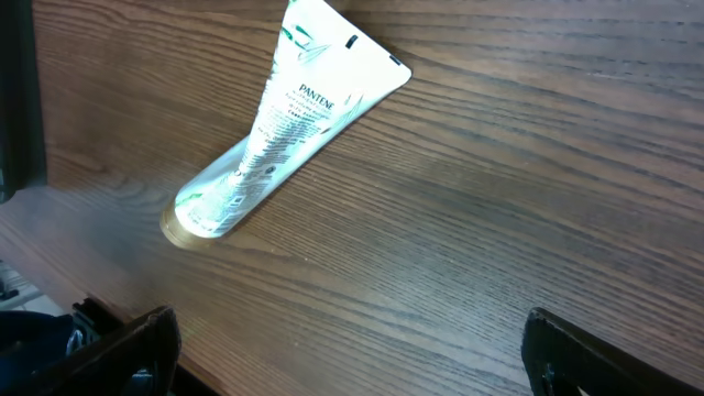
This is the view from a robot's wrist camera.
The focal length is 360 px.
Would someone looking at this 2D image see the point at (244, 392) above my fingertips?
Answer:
No.
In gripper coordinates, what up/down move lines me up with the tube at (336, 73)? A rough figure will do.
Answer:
5 centimetres up.
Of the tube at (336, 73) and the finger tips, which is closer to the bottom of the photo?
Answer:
The finger tips.
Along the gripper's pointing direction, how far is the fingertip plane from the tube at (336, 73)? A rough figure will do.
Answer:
~13 centimetres.
